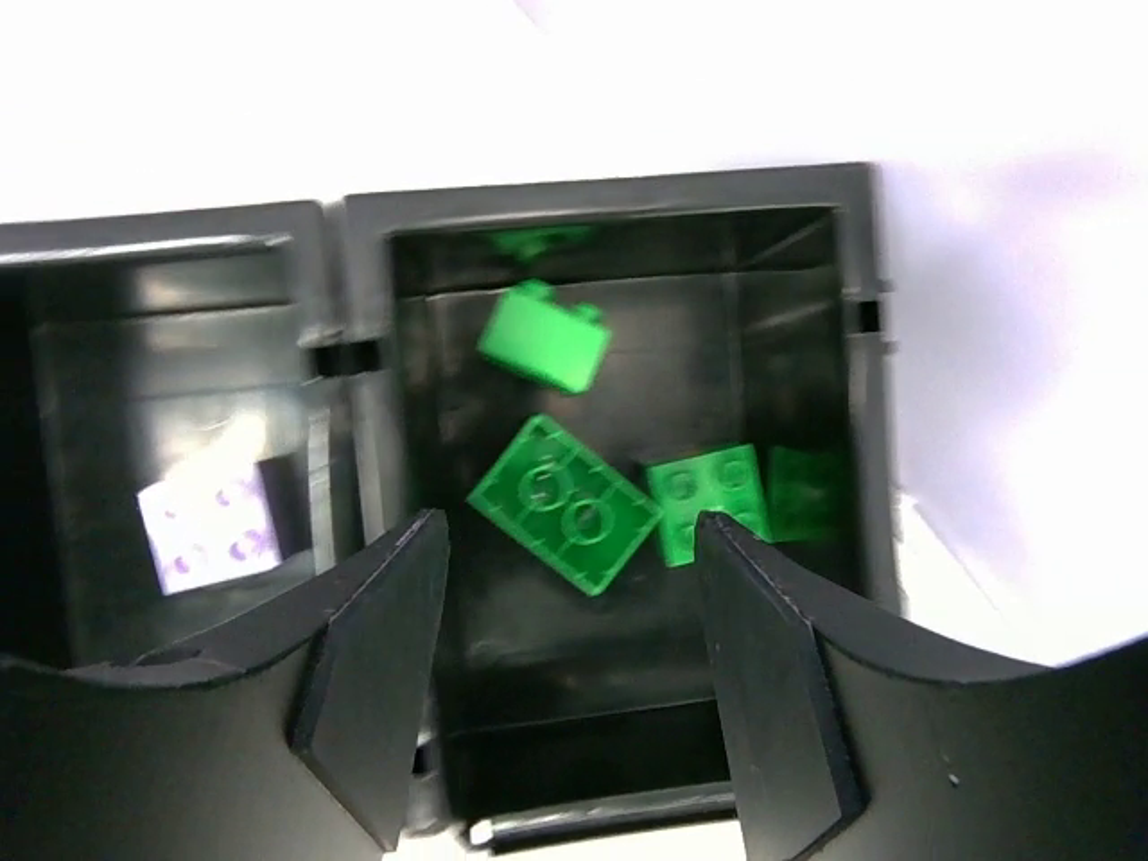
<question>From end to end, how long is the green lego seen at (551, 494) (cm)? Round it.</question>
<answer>Looks like 5 cm.</answer>
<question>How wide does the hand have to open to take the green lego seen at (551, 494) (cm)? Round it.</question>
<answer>I'd estimate 3 cm.</answer>
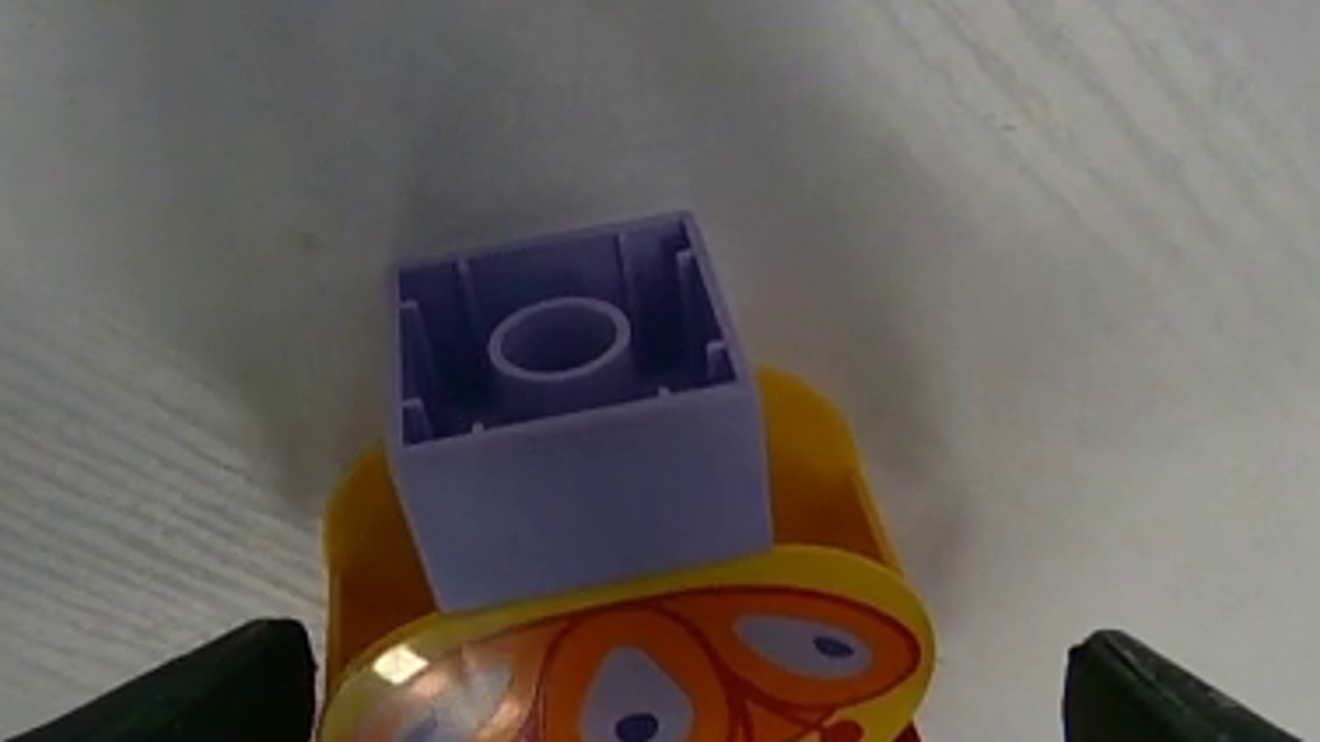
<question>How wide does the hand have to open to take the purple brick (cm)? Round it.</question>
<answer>I'd estimate 3 cm.</answer>
